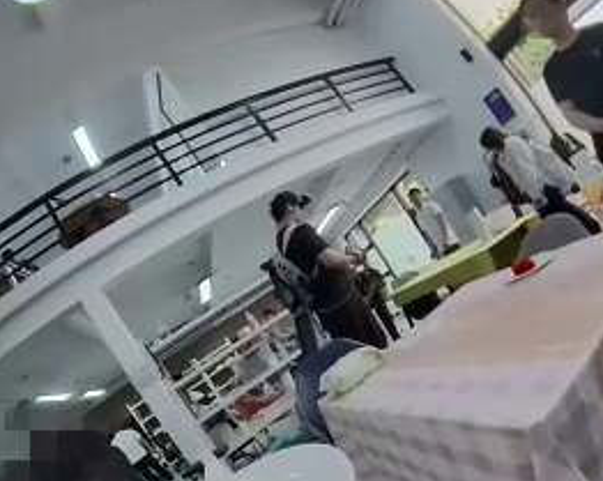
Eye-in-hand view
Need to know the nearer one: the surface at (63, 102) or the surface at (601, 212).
The surface at (601, 212)
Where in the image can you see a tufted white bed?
Tufted white bed not found
